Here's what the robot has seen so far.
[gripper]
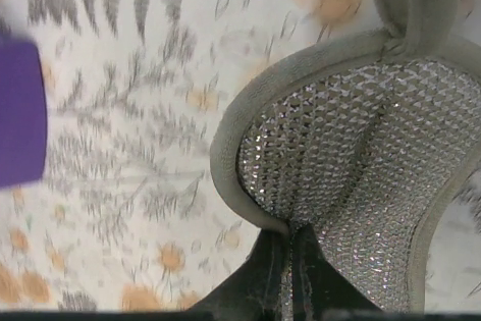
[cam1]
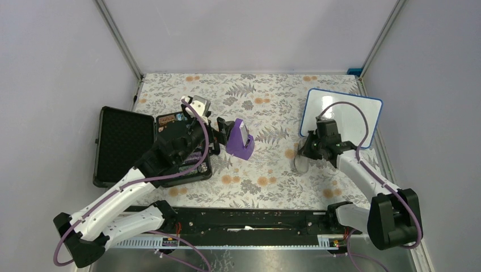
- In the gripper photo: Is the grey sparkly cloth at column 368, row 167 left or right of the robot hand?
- Right.
